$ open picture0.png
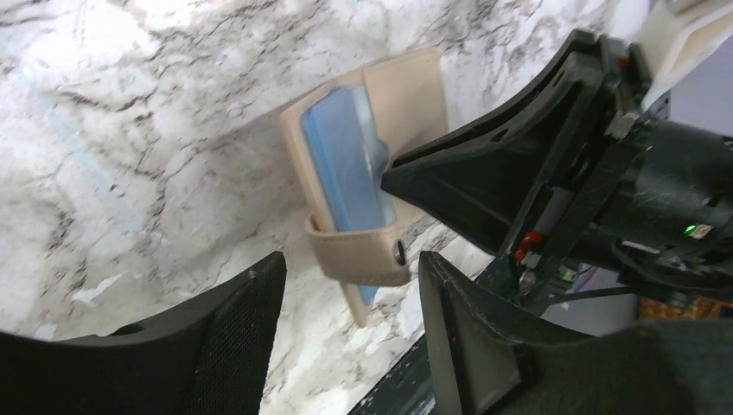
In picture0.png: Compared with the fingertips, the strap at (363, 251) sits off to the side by 5 mm right.
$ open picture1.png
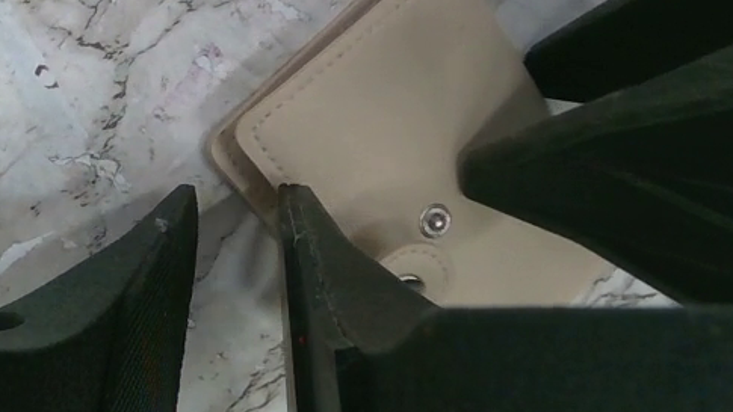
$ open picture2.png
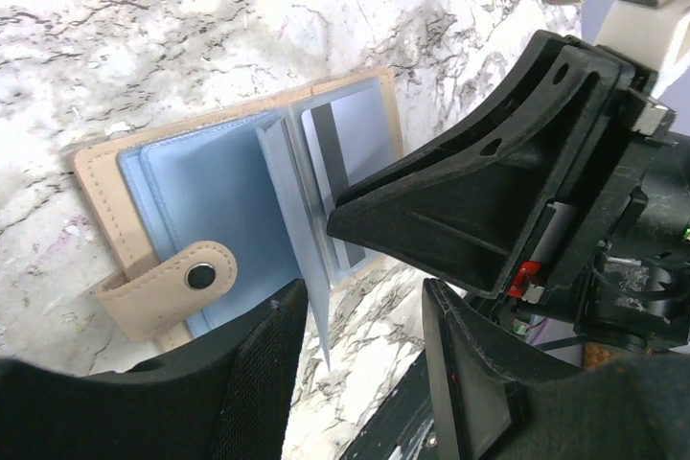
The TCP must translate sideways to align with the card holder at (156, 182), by 73 mm left.
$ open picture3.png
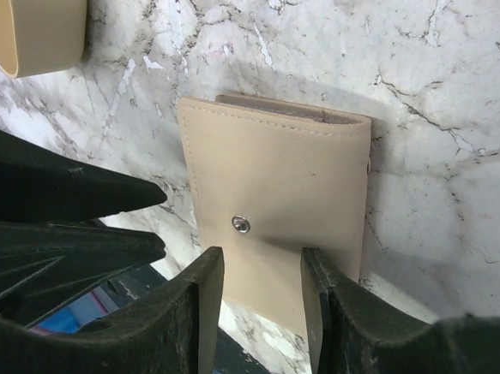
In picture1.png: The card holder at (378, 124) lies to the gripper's right.
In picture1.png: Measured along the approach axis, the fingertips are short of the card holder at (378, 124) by 18 mm.
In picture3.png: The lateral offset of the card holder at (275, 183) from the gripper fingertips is 5 mm right.
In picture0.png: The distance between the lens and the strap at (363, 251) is 151 mm.
